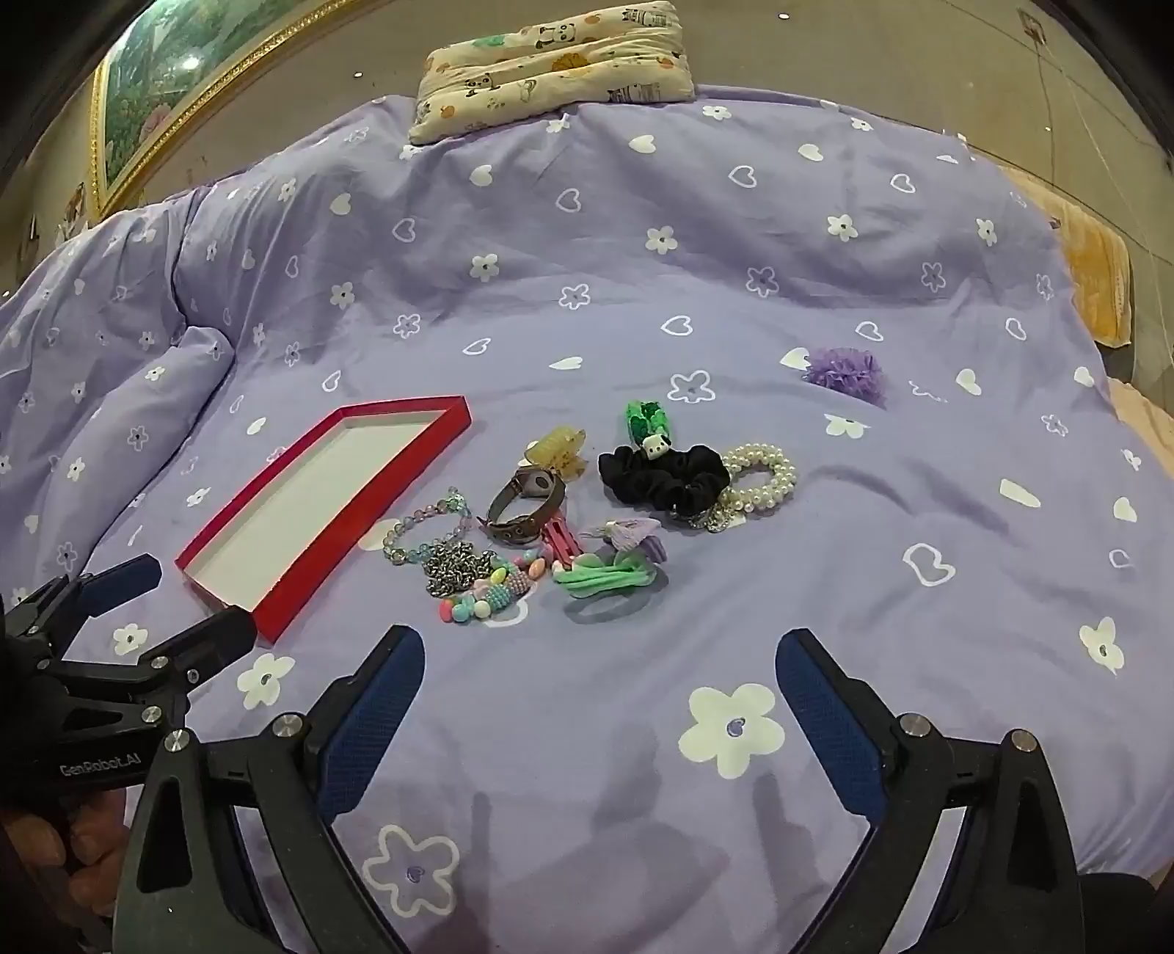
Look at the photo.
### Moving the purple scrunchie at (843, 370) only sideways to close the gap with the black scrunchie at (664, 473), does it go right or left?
left

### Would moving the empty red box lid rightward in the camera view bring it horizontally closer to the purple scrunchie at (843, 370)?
yes

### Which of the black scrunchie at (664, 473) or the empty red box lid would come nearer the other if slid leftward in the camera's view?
the black scrunchie

